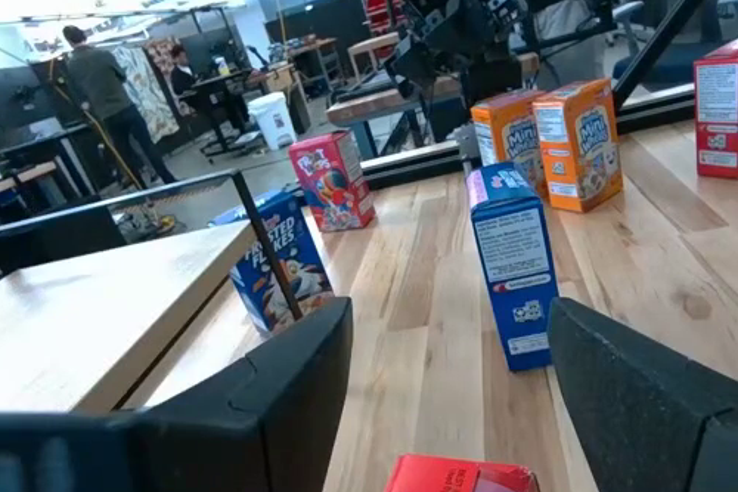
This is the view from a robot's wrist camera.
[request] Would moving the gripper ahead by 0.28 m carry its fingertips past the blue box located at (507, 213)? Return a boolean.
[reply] true
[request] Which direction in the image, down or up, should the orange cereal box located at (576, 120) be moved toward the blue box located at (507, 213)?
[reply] down
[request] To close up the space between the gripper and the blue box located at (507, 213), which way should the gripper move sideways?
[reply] right
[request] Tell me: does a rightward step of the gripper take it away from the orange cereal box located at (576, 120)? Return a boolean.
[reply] false
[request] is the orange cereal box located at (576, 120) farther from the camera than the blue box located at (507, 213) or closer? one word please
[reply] farther
